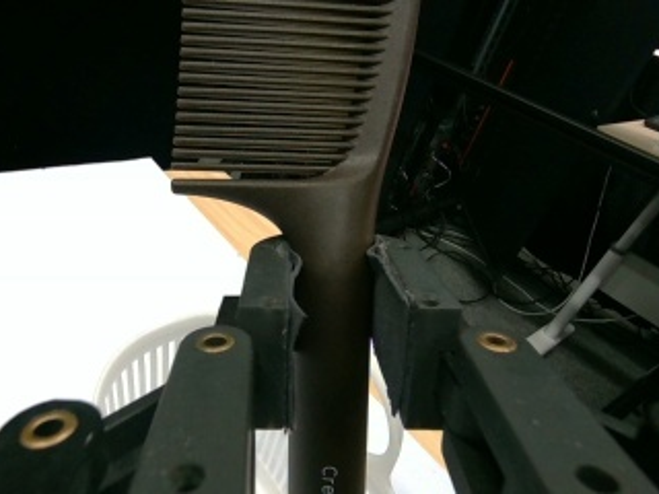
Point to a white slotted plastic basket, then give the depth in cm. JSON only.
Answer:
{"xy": [136, 371], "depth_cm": 20.5}

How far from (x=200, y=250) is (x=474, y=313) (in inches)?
52.12

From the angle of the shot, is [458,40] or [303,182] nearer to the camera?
[303,182]

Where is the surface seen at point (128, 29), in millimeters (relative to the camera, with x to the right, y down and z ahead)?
(-346, -374, 740)

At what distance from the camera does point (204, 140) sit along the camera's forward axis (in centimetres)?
9.4

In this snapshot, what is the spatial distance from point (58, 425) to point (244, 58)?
0.245 ft

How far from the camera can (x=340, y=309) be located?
0.318 feet

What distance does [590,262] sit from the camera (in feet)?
5.196

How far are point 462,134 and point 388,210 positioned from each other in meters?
0.438

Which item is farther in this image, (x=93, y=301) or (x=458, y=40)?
(x=458, y=40)

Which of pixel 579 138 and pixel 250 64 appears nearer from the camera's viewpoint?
pixel 250 64

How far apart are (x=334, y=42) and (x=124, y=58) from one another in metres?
0.806

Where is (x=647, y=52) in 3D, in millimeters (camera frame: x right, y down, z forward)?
(807, -497, 1202)

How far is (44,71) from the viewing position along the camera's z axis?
2.234 ft

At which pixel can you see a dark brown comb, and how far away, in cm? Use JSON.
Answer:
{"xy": [295, 101], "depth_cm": 9.5}

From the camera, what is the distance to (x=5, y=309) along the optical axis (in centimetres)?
30.0

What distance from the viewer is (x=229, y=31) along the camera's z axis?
9.1cm

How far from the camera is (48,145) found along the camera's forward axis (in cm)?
72.8

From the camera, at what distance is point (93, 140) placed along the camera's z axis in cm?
77.3
